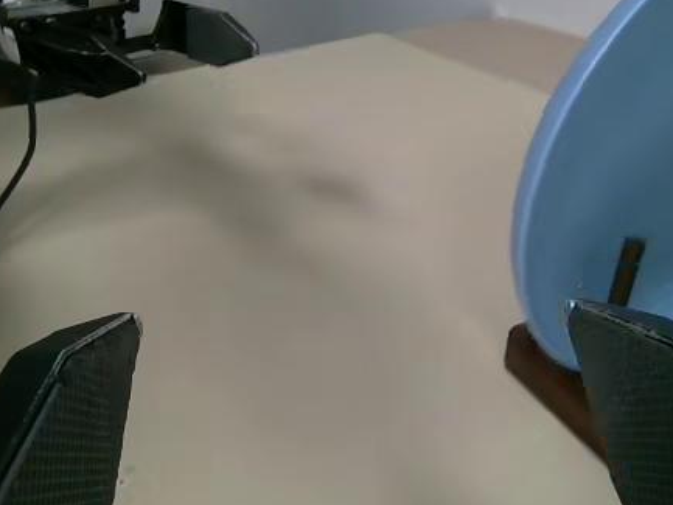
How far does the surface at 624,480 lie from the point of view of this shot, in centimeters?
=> 8.4cm
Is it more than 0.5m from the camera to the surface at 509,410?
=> No
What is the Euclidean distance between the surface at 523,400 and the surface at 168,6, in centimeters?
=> 28.5cm
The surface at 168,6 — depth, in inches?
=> 13.7in
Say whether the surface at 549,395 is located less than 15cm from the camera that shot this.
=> No
